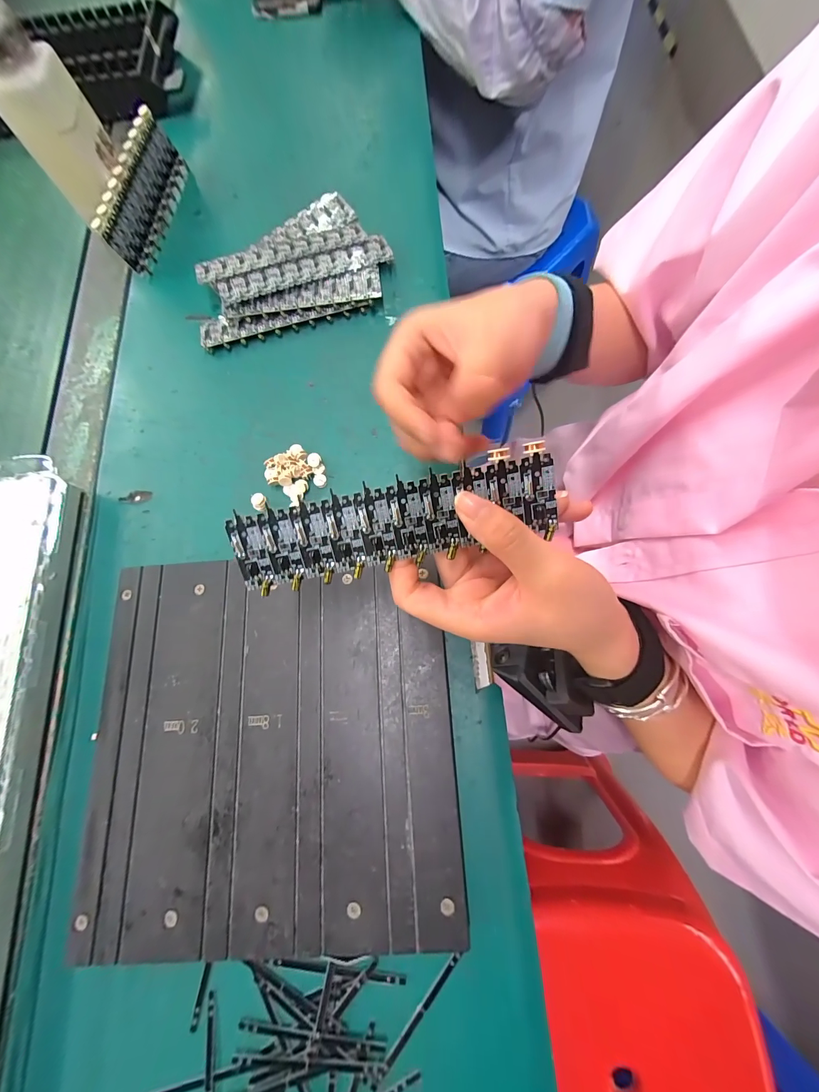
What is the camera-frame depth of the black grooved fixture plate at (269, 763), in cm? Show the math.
Opposite edges: (222, 560), (222, 960)
Real size parallel to the image plane ≈ 25.9 cm
Size in pixels = 960 - 560 = 400 px
Focal length ≈ 350 px
Depth = focal length · real size / size in pixels = 350 · 25.9 / 400 = 22.7 cm
